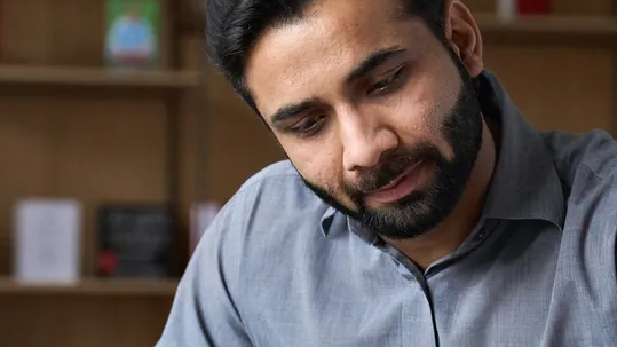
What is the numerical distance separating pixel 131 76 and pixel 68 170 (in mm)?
422

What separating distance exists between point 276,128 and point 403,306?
0.24 m

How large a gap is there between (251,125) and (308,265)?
3.23m

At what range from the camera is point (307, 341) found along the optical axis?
1822 millimetres

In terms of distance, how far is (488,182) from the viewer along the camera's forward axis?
177 centimetres

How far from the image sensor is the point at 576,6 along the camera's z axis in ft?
17.1

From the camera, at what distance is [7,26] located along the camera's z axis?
16.4ft

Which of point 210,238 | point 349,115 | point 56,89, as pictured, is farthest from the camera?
point 56,89

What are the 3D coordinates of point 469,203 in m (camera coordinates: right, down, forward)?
(0.18, 0.03, 1.75)

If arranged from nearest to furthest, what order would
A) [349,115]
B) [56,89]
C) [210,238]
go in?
[349,115], [210,238], [56,89]

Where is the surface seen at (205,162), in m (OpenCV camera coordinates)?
(-0.32, -0.04, 5.04)

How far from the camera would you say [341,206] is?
171 centimetres

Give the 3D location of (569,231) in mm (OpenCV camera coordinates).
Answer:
(277, 62, 1689)

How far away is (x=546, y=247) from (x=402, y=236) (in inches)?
6.2

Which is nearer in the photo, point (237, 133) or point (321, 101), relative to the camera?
point (321, 101)

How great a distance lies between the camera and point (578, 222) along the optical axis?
1.69 metres

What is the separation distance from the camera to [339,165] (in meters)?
1.67

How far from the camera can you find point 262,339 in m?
1.88

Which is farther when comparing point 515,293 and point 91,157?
point 91,157

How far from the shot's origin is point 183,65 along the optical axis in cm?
506

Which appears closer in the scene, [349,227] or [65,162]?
[349,227]

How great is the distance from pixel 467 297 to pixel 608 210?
18 cm

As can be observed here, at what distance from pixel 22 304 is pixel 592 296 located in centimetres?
353
